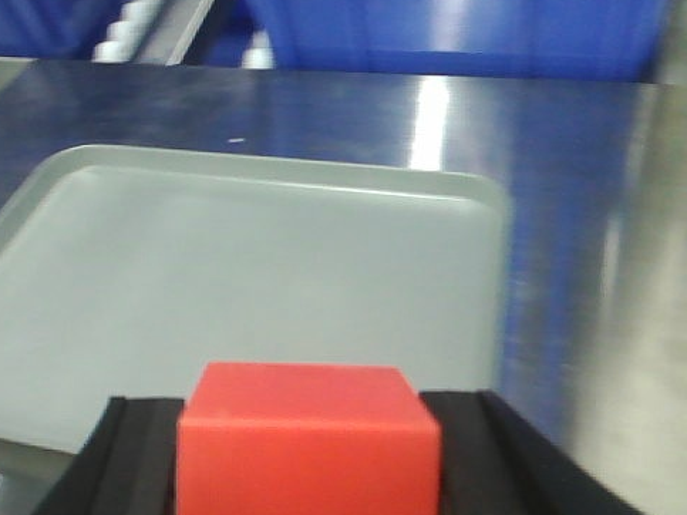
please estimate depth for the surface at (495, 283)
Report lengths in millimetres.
About 412 mm from the camera.
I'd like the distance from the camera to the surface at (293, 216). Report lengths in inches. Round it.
Maybe 18 in.
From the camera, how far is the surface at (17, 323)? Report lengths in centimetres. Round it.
Roughly 42 cm.
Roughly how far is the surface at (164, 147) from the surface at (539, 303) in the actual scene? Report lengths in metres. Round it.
Estimated: 0.30 m.
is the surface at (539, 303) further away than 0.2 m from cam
yes
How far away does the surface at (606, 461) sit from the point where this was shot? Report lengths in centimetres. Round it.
That's 33 cm.
